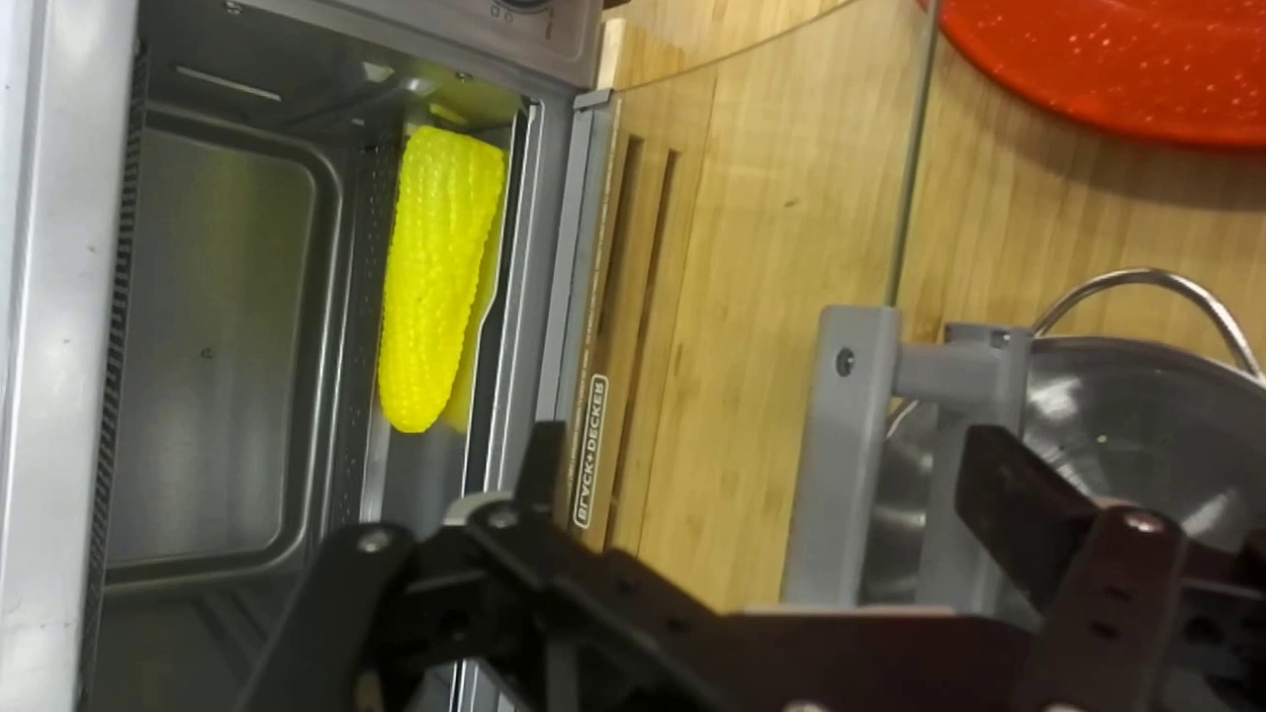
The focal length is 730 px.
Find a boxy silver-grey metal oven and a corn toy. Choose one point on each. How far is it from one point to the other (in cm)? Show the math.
Boxy silver-grey metal oven: pixel (213, 316), depth ≈ 46.8 cm
Corn toy: pixel (435, 288), depth ≈ 36.1 cm
Gap across the image ≈ 17.2 cm
Depth gap = 46.8 − 36.1 = 10.7 cm
Straight-line distance = √(gap across the image² + depth gap²) = √(17.2² + 10.7²) = 20.3 cm
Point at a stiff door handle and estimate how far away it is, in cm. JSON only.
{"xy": [968, 404], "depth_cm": 18.7}
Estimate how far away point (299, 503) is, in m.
0.495
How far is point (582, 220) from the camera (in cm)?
32.6
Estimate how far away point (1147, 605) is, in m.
0.089
